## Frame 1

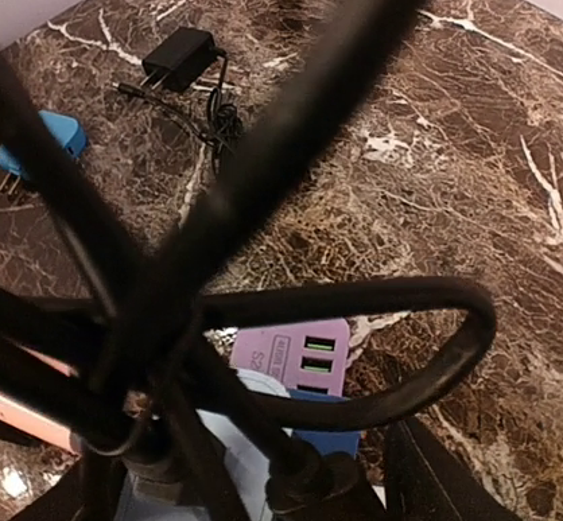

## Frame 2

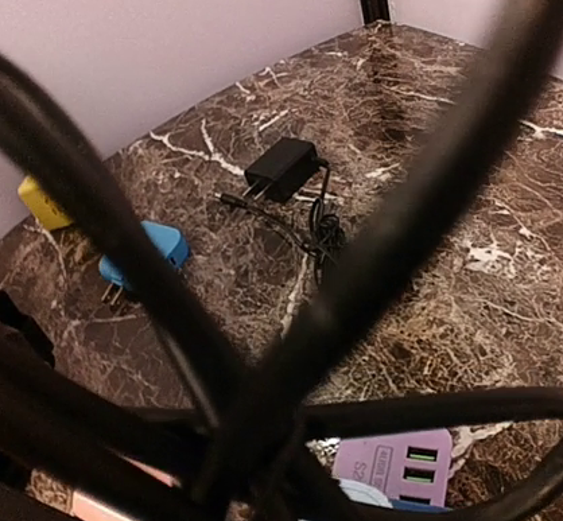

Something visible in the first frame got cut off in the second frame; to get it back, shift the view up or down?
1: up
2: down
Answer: 2
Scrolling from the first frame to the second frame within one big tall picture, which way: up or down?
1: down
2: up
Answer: 2
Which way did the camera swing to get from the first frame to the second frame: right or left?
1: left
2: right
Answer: 1
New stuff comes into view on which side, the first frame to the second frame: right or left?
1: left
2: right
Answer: 1
